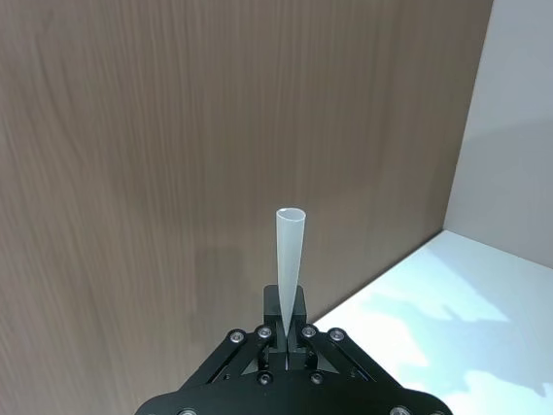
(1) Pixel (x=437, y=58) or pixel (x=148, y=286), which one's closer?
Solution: Pixel (x=148, y=286)
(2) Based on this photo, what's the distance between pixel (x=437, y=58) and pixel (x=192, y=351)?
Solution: 51 cm
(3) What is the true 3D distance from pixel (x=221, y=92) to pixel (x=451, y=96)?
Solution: 47 cm
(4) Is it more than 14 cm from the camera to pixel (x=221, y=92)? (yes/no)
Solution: Yes
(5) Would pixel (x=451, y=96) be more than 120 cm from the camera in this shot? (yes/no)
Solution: No
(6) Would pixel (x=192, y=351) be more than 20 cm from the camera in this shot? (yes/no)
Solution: Yes
